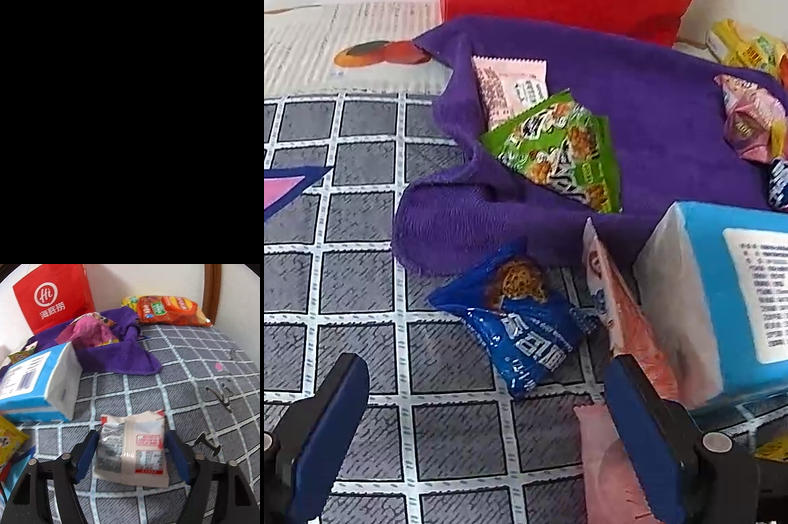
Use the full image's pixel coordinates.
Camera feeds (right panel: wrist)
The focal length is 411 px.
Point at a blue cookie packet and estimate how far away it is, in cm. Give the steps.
Position in the image: (527, 317)
Edges: (471, 269), (558, 366)
Apparent span = sqrt((558 - 471)**2 + (366 - 269)**2) = 130 px
True span ~ 5.9 cm
Depth = focal length * true span / apparent span = 411 * 5.9 / 130 = 18.7 cm
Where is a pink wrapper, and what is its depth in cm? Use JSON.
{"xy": [618, 497], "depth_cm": 13.0}
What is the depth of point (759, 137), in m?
0.262
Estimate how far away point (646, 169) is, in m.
0.257
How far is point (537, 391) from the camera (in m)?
0.172
